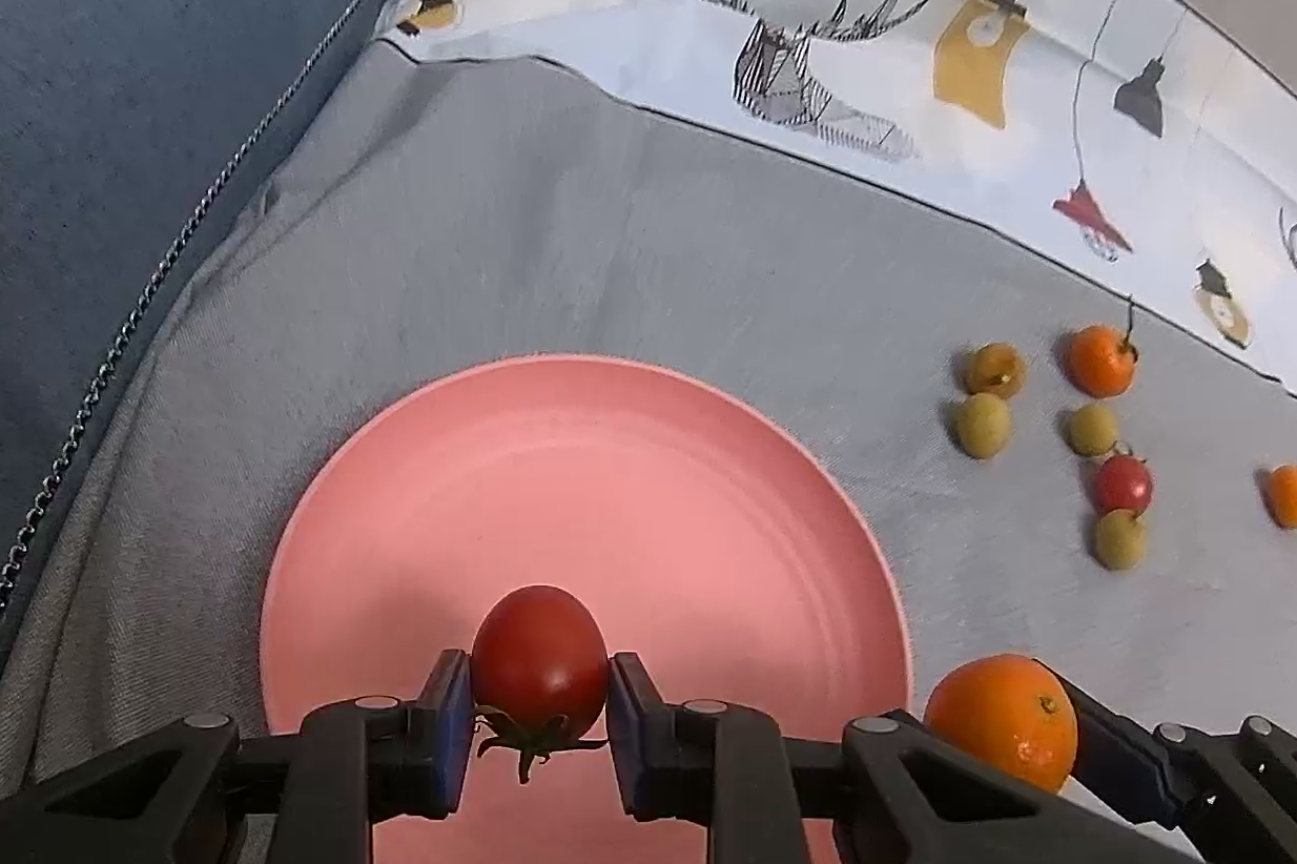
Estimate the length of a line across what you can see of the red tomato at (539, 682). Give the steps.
Real size ≈ 3.3 cm
Edge pixels: (539, 585), (539, 758)
Apparent size = 758 - 585 = 173 px
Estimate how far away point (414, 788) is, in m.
0.097
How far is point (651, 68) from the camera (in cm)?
40.8
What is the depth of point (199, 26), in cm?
22.7
